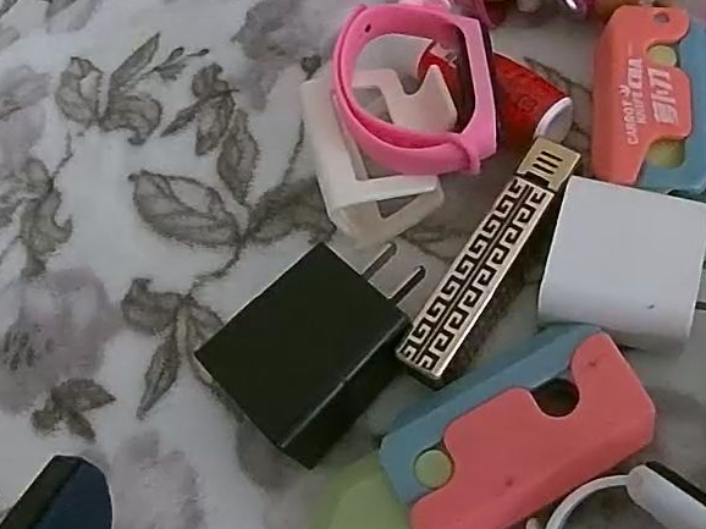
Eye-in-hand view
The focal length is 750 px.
> For the quickest grab of the white charger at pixel x=624, y=255, should the gripper parked at the right or left edge of the picture be used?
right
> For a vector drawn from the white charger at pixel x=624, y=255 to the black charger at pixel x=305, y=356 in image coordinates, does its horizontal component point left or right?
left
